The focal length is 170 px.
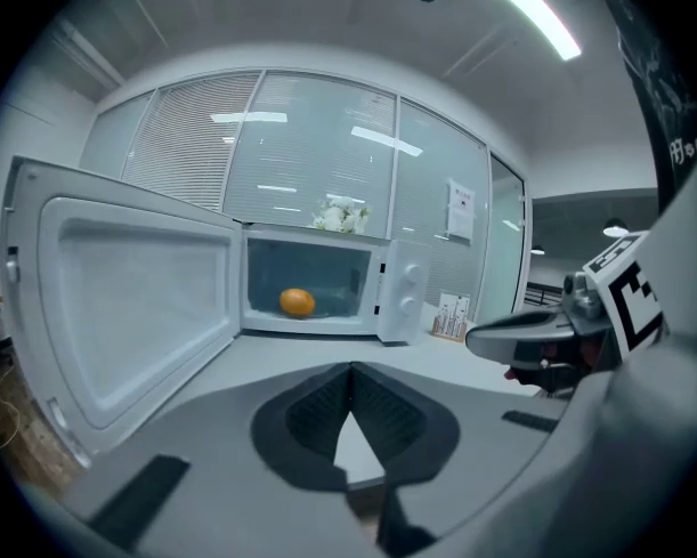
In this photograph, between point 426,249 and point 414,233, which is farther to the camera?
point 414,233

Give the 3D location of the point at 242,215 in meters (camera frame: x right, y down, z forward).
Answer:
(-0.636, -0.385, 0.903)

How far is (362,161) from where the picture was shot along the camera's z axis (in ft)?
3.34

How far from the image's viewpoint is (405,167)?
3.586ft

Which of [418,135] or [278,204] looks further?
[418,135]

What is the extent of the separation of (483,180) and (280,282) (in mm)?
1985

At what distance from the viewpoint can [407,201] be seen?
3.722 feet

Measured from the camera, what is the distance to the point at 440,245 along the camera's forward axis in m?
1.26

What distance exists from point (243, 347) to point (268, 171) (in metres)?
1.03

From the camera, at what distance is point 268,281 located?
0.39m

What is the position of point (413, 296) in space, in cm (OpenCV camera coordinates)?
(15.2, 4.0, 38.7)

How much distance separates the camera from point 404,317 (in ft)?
1.29

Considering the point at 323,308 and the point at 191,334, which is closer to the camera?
the point at 191,334

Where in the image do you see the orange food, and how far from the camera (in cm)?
(297, 301), 37.7 cm

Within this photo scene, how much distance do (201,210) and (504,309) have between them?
2.81m

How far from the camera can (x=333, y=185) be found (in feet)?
3.29

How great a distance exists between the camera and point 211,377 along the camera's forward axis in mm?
203

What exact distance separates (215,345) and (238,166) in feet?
3.64
